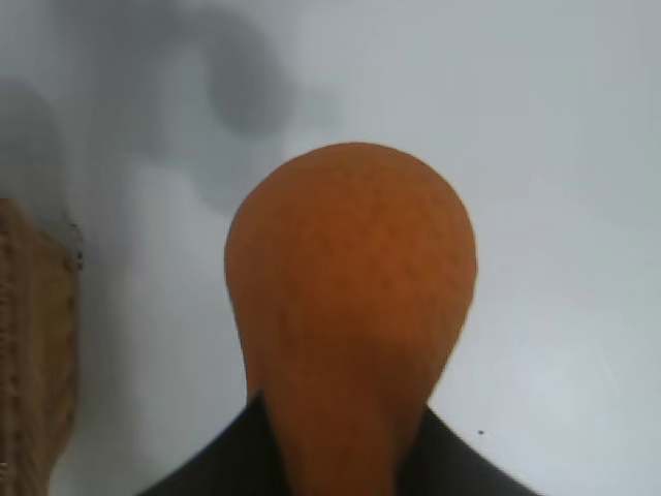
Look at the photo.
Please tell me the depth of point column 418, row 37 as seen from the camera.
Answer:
Estimated at 324mm.
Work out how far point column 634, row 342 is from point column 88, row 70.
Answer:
Roughly 363mm in a straight line.
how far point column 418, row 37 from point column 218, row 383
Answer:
Roughly 241mm in a straight line.
